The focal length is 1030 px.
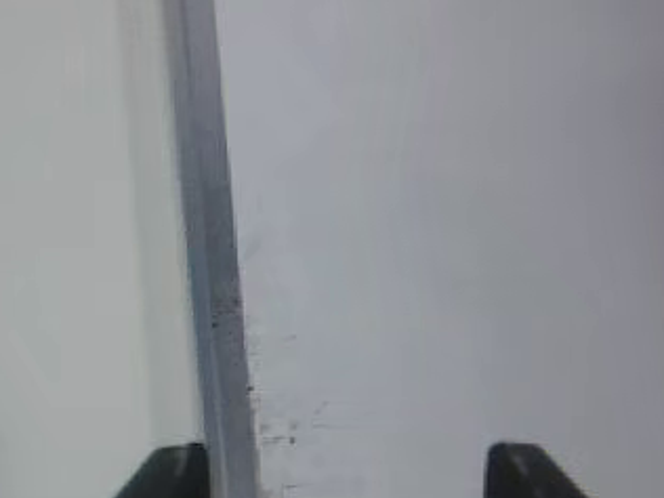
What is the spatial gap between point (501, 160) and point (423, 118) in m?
0.030

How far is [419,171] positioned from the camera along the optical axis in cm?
34.9

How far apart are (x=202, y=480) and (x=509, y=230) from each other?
0.256 meters

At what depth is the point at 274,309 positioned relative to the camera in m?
0.337

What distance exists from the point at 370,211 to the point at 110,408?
0.106m

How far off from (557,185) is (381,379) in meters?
0.090

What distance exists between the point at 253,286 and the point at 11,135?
0.302 feet

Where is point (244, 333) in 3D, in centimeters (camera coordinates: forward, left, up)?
(33.5, 2.8, -2.7)

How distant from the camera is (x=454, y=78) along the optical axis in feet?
1.162

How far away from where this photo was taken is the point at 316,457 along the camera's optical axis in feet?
1.094

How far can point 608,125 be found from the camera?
0.360m

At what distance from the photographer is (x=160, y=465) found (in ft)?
0.359

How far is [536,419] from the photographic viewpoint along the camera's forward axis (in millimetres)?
345

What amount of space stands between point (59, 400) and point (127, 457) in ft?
0.091

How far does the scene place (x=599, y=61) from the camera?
36.2 cm

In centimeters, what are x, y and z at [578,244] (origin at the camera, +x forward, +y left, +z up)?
(35.4, -8.4, 0.1)

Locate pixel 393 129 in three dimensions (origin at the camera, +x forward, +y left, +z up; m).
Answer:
(0.349, -0.021, 0.041)

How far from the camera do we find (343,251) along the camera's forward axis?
0.342m
